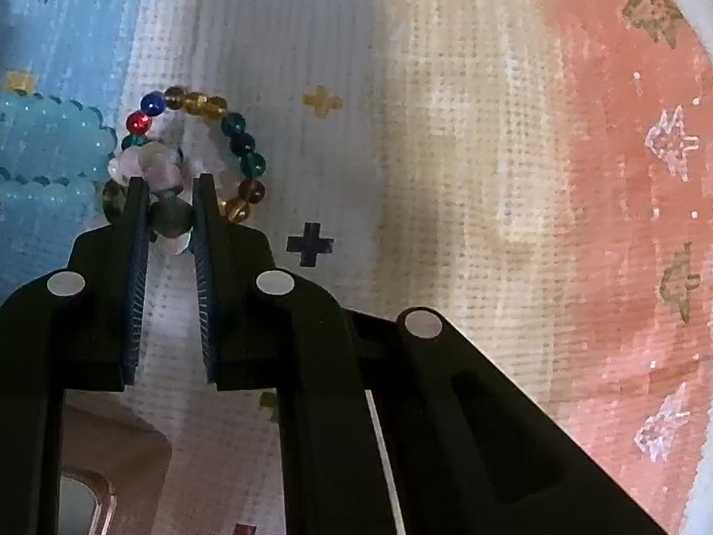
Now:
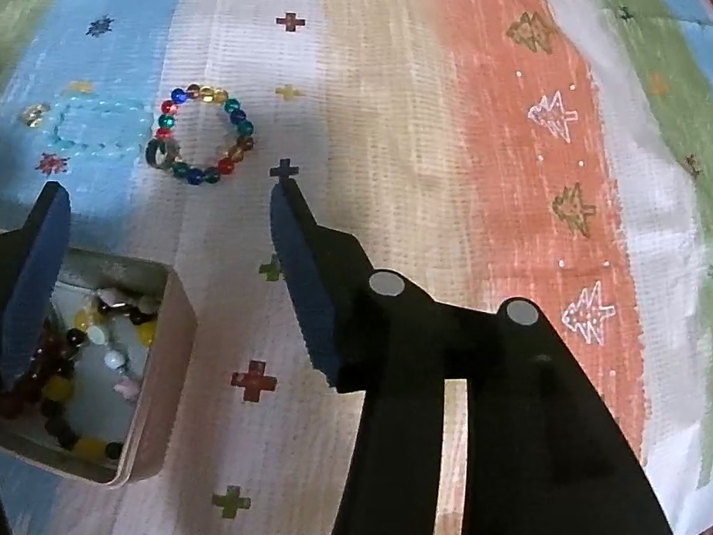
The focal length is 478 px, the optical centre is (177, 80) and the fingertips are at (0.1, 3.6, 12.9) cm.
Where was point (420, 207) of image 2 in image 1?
[502, 300]
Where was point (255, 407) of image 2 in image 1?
out of view
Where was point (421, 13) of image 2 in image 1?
out of view
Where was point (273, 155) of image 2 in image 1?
[294, 213]
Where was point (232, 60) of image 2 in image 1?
[236, 43]
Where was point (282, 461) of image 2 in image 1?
out of view
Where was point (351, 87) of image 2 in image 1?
[418, 93]
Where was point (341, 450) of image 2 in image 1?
out of view
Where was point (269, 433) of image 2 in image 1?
out of view
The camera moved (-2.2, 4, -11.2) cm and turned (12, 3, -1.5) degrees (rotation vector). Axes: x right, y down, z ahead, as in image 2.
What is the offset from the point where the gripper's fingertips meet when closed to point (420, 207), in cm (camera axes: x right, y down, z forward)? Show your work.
In image 1: (502, 300)
Lens distortion: too large to triangulate
Depth by eye ≈ 23.0 cm
Right of the camera ≈ 13.3 cm
Down from the camera ≈ 6.9 cm
Offset = (right, down, depth) − fingertips = (13.3, 6.9, 23.0) − (0.1, 3.6, 12.9) = (13.2, 3.3, 10.1) cm
Would the fingertips close on that exact spot? no
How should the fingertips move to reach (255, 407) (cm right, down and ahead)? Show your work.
In image 1: out of view, so can't triangulate
Depth by eye ≈ 17.5 cm
Right of the camera ≈ 3.5 cm
Down from the camera ≈ 14.6 cm
Offset = (right, down, depth) − fingertips = (3.5, 14.6, 17.5) − (0.1, 3.6, 12.9) = (3.4, 11.0, 4.6) cm
Would the fingertips close on that exact spot? no
